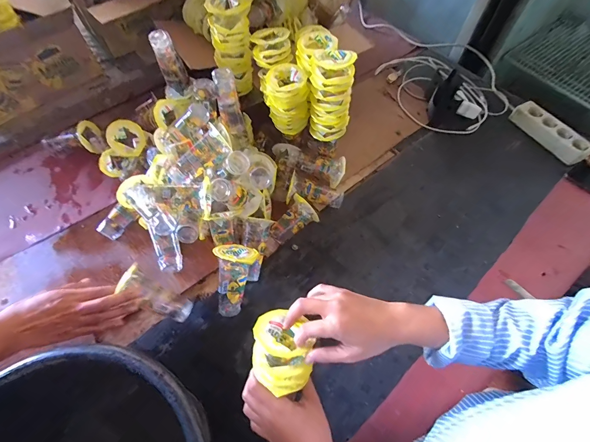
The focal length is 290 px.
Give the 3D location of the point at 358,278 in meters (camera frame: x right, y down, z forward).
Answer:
(0.130, 0.117, 0.600)

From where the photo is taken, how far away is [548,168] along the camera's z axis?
0.756m

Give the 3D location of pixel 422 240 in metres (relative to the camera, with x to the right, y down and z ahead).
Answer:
(0.275, 0.041, 0.635)

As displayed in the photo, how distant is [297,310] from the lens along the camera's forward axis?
1.096ft

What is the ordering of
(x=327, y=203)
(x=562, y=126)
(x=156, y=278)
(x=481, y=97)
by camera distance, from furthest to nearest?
(x=481, y=97), (x=562, y=126), (x=327, y=203), (x=156, y=278)

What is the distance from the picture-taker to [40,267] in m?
0.603

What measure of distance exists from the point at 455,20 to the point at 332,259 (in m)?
1.003

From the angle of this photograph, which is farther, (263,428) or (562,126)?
(562,126)

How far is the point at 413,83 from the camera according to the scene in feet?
2.857

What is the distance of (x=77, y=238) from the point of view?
63.6 cm

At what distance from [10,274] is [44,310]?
281 mm

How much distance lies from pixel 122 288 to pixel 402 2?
1342mm

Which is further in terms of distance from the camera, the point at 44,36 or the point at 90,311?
the point at 44,36

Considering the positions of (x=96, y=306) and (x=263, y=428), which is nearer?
(x=263, y=428)

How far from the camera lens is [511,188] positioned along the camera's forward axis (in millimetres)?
732

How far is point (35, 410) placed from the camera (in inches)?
15.64

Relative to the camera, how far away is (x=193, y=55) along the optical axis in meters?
0.759

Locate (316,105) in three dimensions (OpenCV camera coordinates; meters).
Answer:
(0.042, -0.217, 0.555)

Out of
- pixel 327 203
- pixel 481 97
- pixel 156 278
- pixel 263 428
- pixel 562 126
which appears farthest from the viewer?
pixel 481 97

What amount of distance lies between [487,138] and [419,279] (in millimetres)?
475

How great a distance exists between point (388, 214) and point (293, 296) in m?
0.279

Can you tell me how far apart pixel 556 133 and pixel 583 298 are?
68.9cm

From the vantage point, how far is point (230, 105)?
58.5 cm
